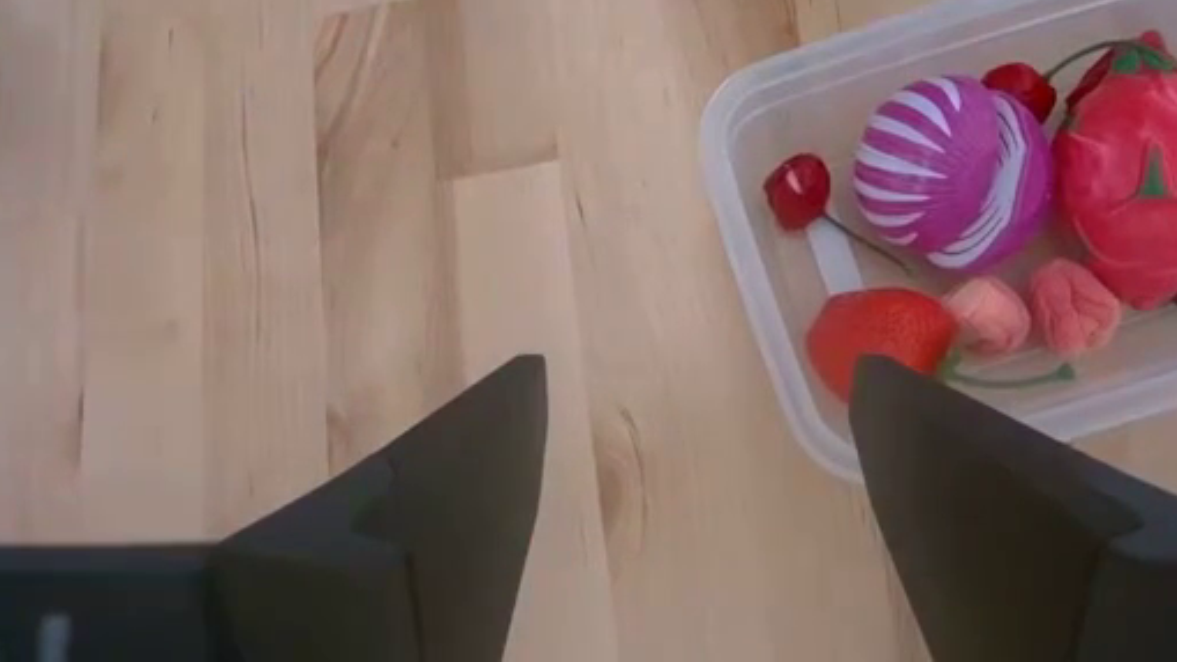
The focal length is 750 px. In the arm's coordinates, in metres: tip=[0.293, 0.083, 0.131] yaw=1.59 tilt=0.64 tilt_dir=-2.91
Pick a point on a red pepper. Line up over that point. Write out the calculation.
Red pepper: at (1145, 144)
Going straight down, the gripper lands at: (738, 420)
Error right in the image ≈ 0.114 m
Error up in the image ≈ 0.072 m
Image right, in the arm's axes = (cos(yaw), sin(yaw)) = (cos(1.59), sin(1.59)) = (-0.019, 1.000)
Image up, in the arm's axes = (-sin(yaw), cos(yaw)) = (-1.000, -0.019)
Move = error right · image right + error up · image up = 0.114 · (-0.019, 1.000) + 0.072 · (-1.000, -0.019) = (-0.074, 0.113) m
Target = tip + move = (0.293, 0.083) + (-0.074, 0.113) = (0.219, 0.196) m
Distance to move = √((-0.074)² + 0.113²) = 0.135 m
Lined up to begin with (within 0.02 m)? 0.135 ≥ 0.02, so no
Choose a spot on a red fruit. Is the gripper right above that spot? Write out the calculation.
Red fruit: at (796, 186)
Going straight down, the gripper lands at: (738, 420)
Error right in the image ≈ 0.020 m
Error up in the image ≈ 0.073 m
Image right, in the arm's axes = (cos(yaw), sin(yaw)) = (cos(1.59), sin(1.59)) = (-0.019, 1.000)
Image up, in the arm's axes = (-sin(yaw), cos(yaw)) = (-1.000, -0.019)
Move = error right · image right + error up · image up = 0.020 · (-0.019, 1.000) + 0.073 · (-1.000, -0.019) = (-0.073, 0.019) m
Target = tip + move = (0.293, 0.083) + (-0.073, 0.019) = (0.220, 0.102) m
Distance to move = √((-0.073)² + 0.019²) = 0.075 m
Lined up (within 0.02 m)? 0.075 ≥ 0.02, so no
